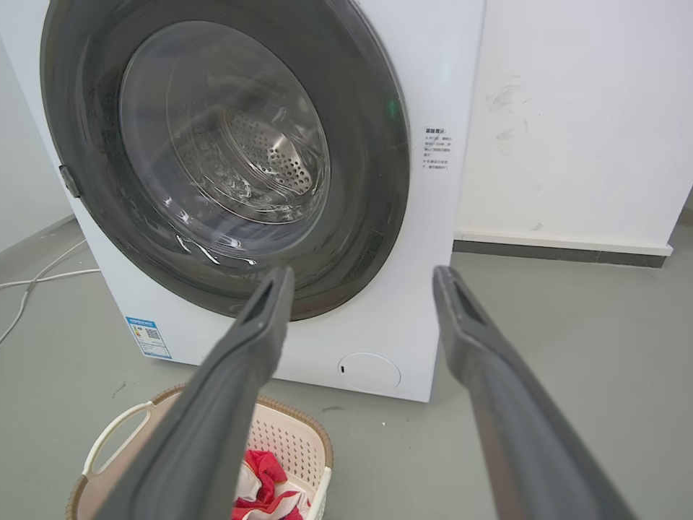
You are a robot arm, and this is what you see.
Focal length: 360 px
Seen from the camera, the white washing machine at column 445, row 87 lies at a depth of 0.370 metres.
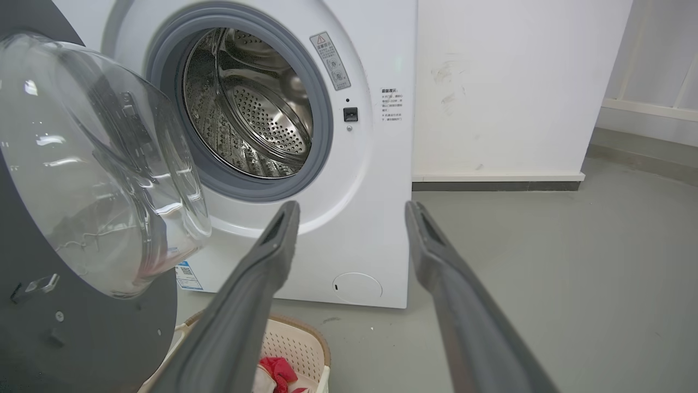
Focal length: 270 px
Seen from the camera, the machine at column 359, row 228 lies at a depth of 0.527 metres.
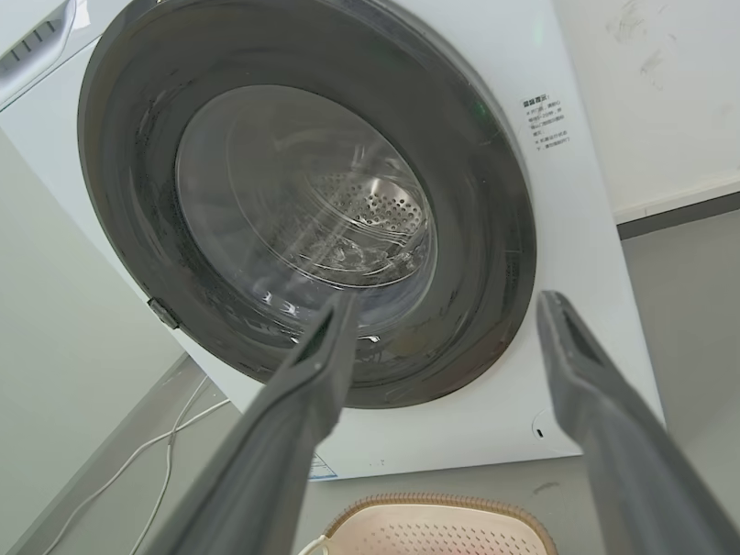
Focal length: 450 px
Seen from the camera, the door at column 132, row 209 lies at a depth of 0.547 metres.
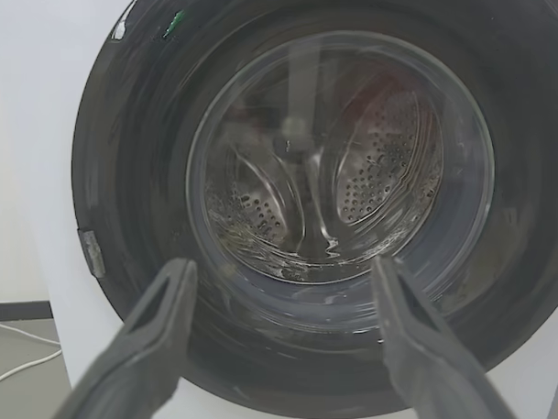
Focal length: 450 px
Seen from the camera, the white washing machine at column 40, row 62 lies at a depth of 0.401 metres.
